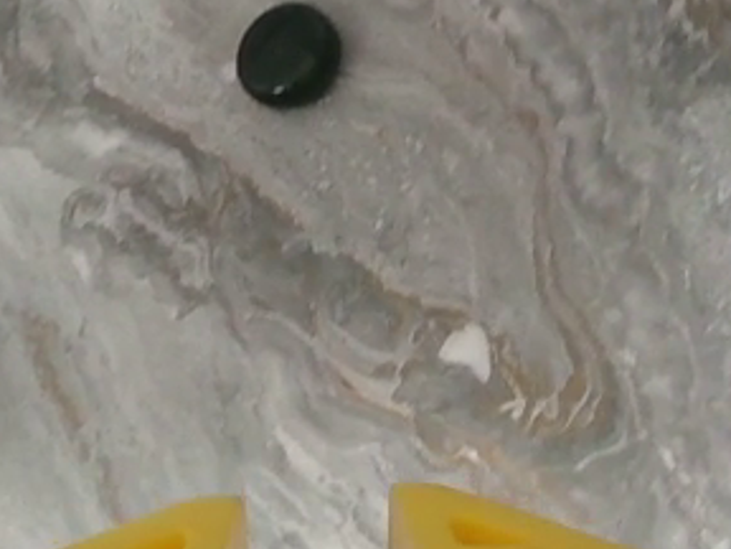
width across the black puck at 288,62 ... 1.9 inches
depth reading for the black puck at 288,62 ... 16.8 inches
